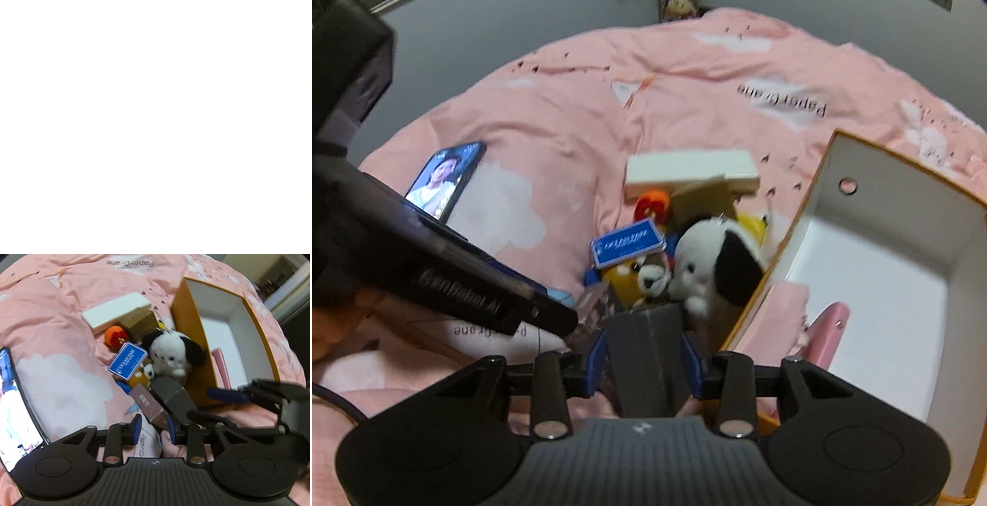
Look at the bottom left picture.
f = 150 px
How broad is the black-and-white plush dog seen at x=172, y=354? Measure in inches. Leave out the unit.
4
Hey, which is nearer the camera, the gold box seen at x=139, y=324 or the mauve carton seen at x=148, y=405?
mauve carton
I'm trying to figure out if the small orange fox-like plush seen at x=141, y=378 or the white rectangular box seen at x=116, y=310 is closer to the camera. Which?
small orange fox-like plush
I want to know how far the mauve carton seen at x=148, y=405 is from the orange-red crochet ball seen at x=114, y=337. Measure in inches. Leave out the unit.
5
